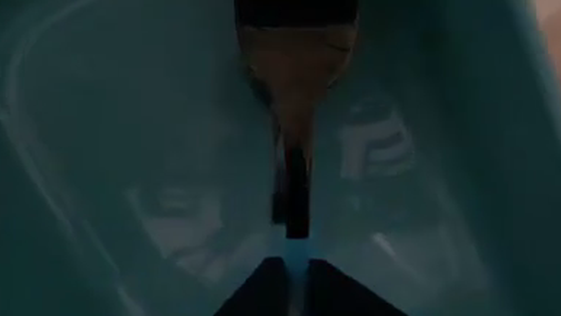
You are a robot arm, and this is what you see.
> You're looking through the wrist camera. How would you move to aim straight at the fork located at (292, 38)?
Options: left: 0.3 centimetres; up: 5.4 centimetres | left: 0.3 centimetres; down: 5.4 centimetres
left: 0.3 centimetres; up: 5.4 centimetres
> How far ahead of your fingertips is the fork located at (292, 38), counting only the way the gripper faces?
1.1 centimetres
